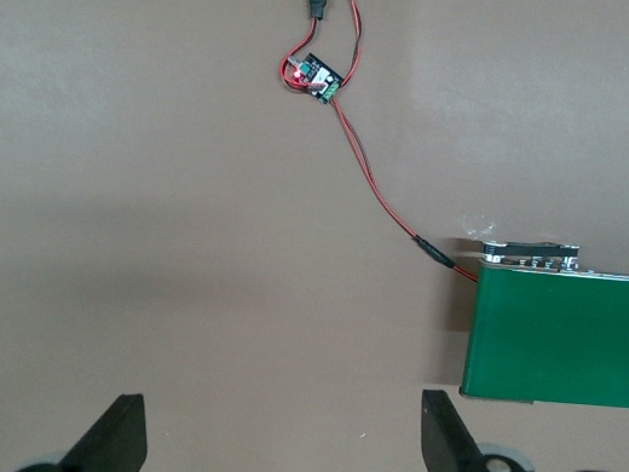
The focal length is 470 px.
what is distance of the spot at pixel (363, 263) to the camera
In cm, please. 57 cm
distance from camera to the spot at pixel (555, 275) in cm? 51 cm
Depth reading at the spot at pixel (202, 109) in cm? 54 cm
From this vantage point, how far off is the spot at pixel (491, 32) in cm? 52 cm
For this image, determine the depth of the spot at pixel (242, 26). In cm, please. 52 cm
What's the depth of the spot at pixel (59, 208) in this frame in cm? 55 cm
Depth of the spot at pixel (58, 36) from the viewer in cm? 52 cm
